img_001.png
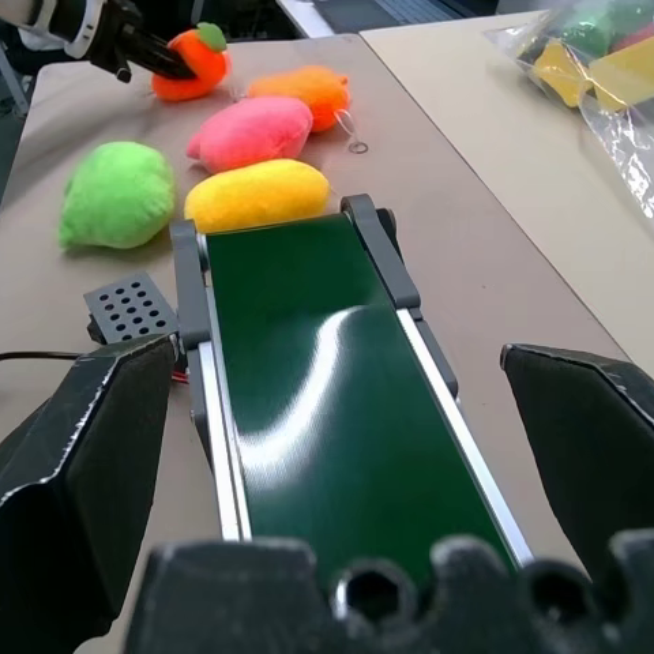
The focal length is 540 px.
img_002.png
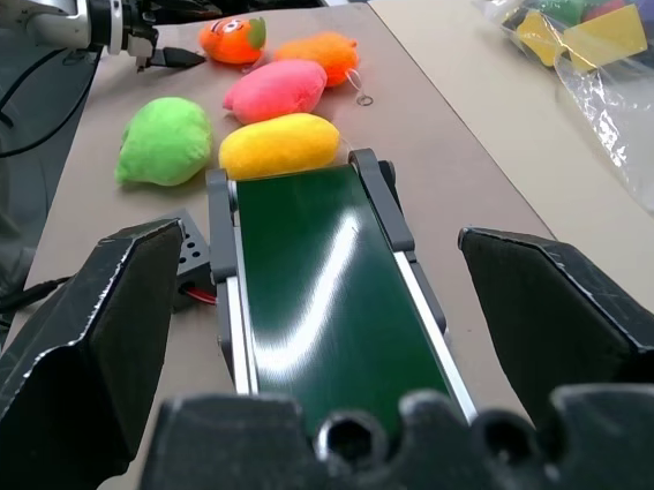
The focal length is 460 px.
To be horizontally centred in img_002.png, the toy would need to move right.
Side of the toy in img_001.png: left.
